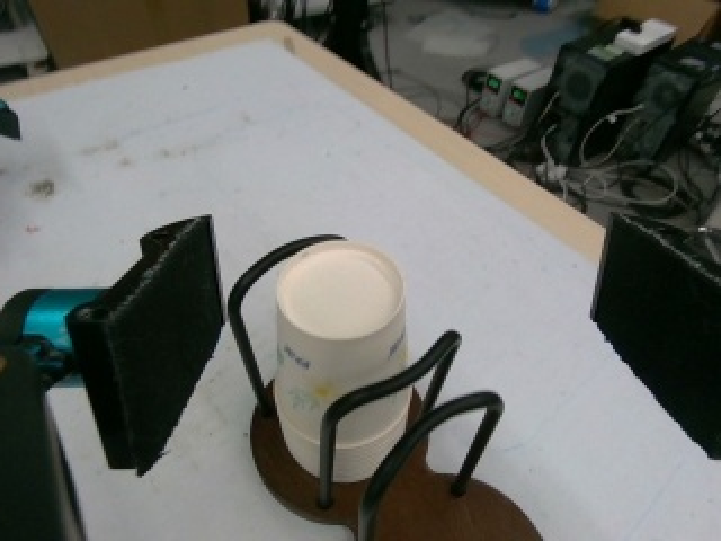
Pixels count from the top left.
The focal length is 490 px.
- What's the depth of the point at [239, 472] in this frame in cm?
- about 28 centimeters
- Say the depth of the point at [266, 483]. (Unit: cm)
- about 27 centimeters
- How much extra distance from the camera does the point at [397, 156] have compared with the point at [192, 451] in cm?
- about 21 centimeters
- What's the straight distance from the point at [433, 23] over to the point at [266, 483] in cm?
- about 271 centimeters
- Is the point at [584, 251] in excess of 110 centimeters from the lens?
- no
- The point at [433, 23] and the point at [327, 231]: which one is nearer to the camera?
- the point at [327, 231]
